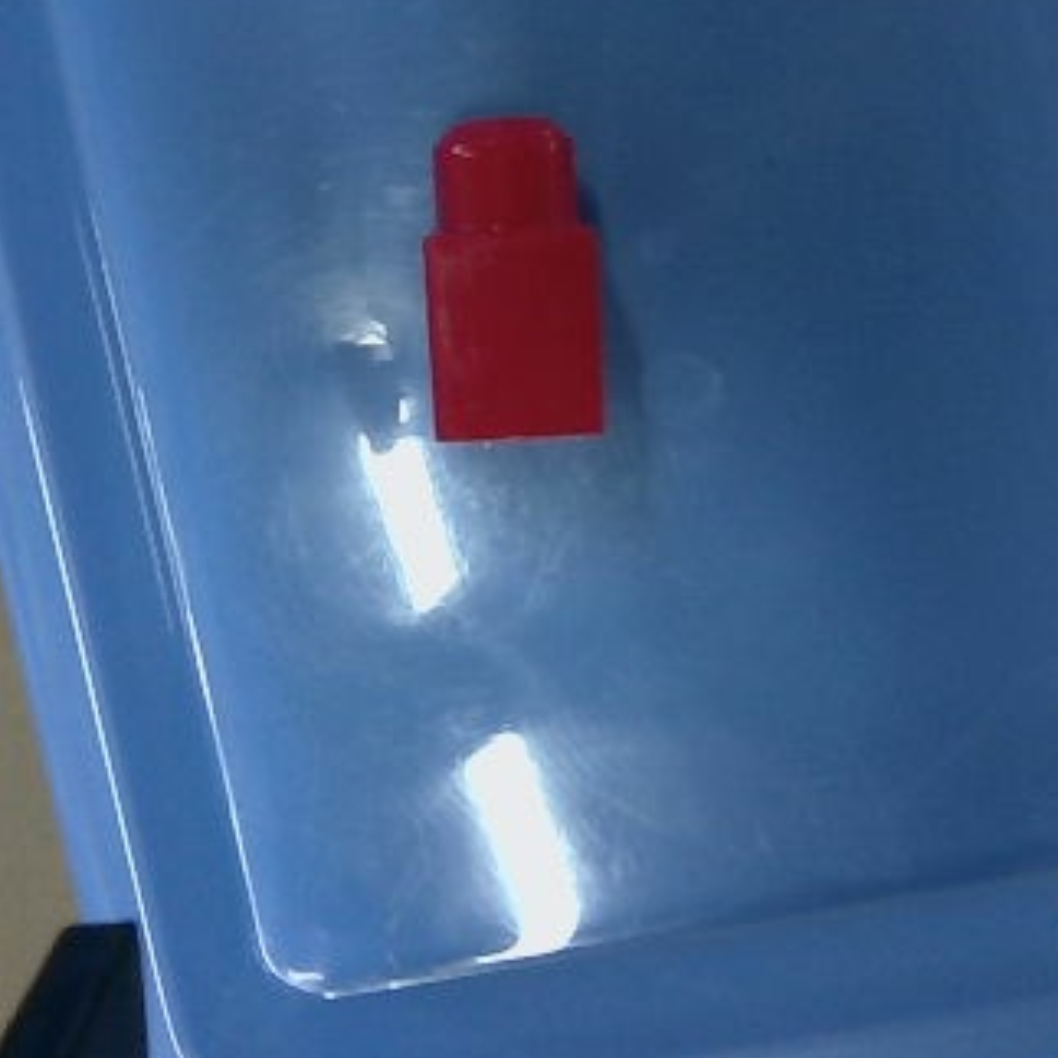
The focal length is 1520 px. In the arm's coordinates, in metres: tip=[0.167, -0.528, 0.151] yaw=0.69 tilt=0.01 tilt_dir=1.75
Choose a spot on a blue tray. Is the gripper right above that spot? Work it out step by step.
Blue tray: at (679, 768)
Spot straight below the gripper: (544, 610)
Error right in the picture ≈ 0.027 m
Error up in the picture ≈ -0.033 m
Picture right, in the arm's axes = (cos(yaw), sin(yaw)) = (cos(0.69), sin(0.69)) = (0.771, 0.637)
Picture up, in the arm's axes = (-sin(yaw), cos(yaw)) = (-0.637, 0.771)
Move = error right × picture right + error up × picture up = 0.027 × (0.771, 0.637) + (-0.033) × (-0.637, 0.771) = (0.042, -0.008) m
Goal = tip + move = (0.167, -0.528) + (0.042, -0.008) = (0.209, -0.536) m
Distance to move = √(0.042² + (-0.008)²) = 0.043 m
Lined up (within 0.02 m)? 0.043 ≥ 0.02, so no
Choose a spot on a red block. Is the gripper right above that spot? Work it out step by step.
Red block: at (512, 250)
Spot straight below the gripper: (544, 610)
Error right in the picture ≈ -0.006 m
Error up in the picture ≈ 0.073 m
Picture right, in the arm's axes = (cos(yaw), sin(yaw)) = (cos(0.69), sin(0.69)) = (0.771, 0.637)
Picture up, in the arm's axes = (-sin(yaw), cos(yaw)) = (-0.637, 0.771)
Move = error right × picture right + error up × picture up = -0.006 × (0.771, 0.637) + 0.073 × (-0.637, 0.771) = (-0.051, 0.052) m
Goal = tip + move = (0.167, -0.528) + (-0.051, 0.052) = (0.116, -0.476) m
Distance to move = √((-0.051)² + 0.052²) = 0.073 m
Lined up (within 0.02 m)? 0.073 ≥ 0.02, so no
